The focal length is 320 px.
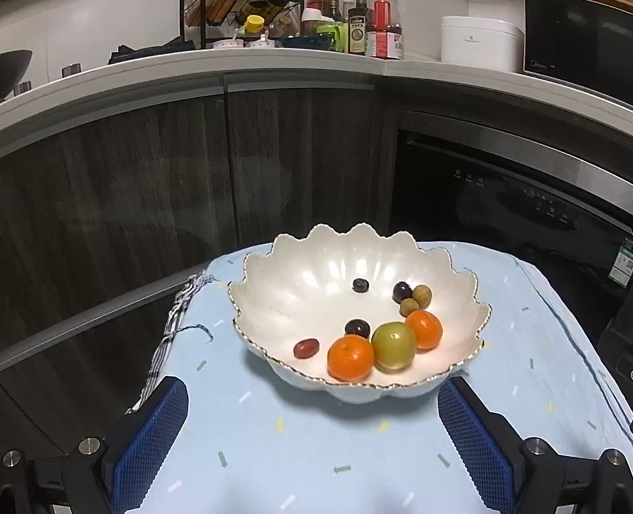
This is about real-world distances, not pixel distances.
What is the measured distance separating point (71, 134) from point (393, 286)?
52.1 cm

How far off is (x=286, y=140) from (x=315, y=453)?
0.53 metres

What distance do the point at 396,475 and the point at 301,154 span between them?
571 mm

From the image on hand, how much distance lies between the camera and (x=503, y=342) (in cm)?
34.4

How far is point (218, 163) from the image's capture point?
526 millimetres

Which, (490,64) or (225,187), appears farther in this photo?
(490,64)

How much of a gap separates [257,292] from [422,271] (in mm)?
219

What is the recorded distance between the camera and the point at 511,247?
575 millimetres

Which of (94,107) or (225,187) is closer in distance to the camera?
(94,107)

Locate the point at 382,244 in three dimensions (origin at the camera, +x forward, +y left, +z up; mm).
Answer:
(451, -94, 18)

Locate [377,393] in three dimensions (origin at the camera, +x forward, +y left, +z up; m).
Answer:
(0.231, -0.049, -0.106)

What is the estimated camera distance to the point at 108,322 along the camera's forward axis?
492 mm

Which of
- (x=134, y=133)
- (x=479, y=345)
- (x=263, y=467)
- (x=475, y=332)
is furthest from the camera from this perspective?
(x=134, y=133)

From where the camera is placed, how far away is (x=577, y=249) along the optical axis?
444mm

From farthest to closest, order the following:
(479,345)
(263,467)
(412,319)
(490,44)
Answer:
1. (490,44)
2. (412,319)
3. (479,345)
4. (263,467)

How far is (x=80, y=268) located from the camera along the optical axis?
1.405 ft

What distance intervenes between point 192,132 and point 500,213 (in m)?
0.59

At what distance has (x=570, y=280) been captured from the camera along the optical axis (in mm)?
474

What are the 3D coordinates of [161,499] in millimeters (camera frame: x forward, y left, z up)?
(182, 127, -193)

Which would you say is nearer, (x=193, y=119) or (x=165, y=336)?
(x=165, y=336)

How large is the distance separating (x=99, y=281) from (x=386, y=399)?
487mm

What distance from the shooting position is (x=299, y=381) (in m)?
0.25

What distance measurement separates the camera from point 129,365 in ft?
1.79
